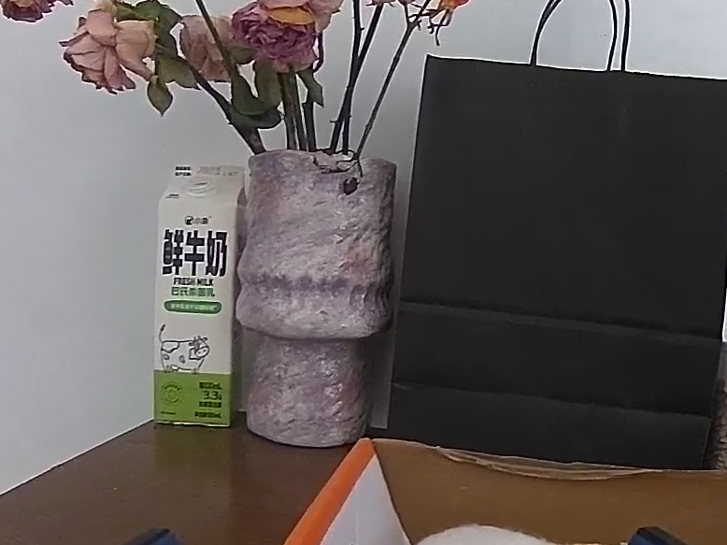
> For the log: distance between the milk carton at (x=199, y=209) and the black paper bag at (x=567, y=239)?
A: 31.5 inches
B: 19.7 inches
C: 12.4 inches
C: 12.4 inches
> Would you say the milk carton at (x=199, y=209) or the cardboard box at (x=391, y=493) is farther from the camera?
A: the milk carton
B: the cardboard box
A: the milk carton
